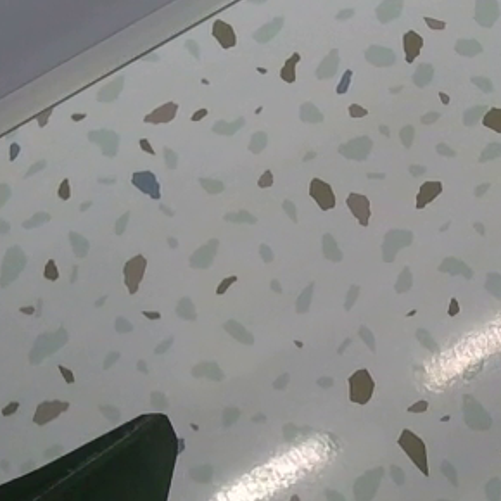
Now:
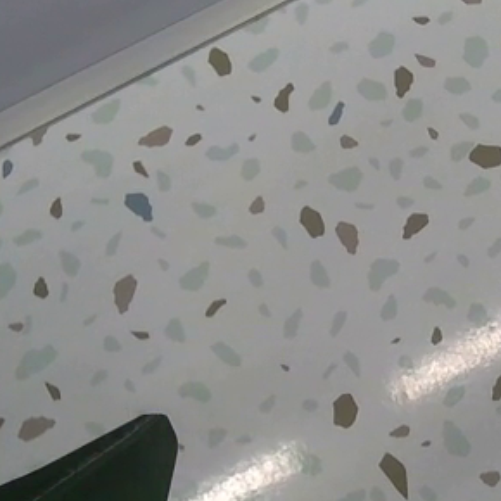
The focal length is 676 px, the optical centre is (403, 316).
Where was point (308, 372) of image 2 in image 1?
[322, 348]
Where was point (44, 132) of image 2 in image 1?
[49, 113]
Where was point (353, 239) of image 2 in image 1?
[365, 210]
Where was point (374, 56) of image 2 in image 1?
[381, 21]
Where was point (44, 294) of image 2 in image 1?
[54, 276]
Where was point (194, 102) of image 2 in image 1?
[199, 76]
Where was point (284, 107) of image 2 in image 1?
[290, 78]
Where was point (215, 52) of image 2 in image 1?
[218, 25]
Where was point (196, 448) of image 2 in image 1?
[209, 428]
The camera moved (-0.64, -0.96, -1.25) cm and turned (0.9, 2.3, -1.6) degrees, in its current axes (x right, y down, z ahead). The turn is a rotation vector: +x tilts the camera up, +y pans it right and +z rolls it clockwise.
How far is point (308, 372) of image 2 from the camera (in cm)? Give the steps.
In image 1: (322, 348)
Lens distortion: small
Corrected for the turn = (322, 348) rotated by (-0.9, -2.3, 1.6) degrees = (293, 356)
Parallax in y = 356 − 372 = -16 px
Pixels from centre = 356 − 316 = 40 px
Depth = (focal length × move down − pixels from centre × move ahead) / parallax = (676 × (-0.96) − 40 × (-1.25)) / (-16) = (-648.96 − (-50)) / (-16) = -598.96 / (-16) = 37.4 cm
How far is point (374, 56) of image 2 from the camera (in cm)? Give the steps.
In image 1: (381, 21)
Lens distortion: small
Corrected for the turn = (381, 21) rotated by (-0.9, -2.3, 1.6) degrees = (362, 32)
Parallax in y = 32 − 56 = -24 px
Pixels from centre = 32 − 316 = -284 px
Depth = (focal length × move down − pixels from centre × move ahead) / parallax = (676 × (-0.96) − (-284) × (-1.25)) / (-24) = (-648.96 − 355) / (-24) = -1003.96 / (-24) = 41.8 cm
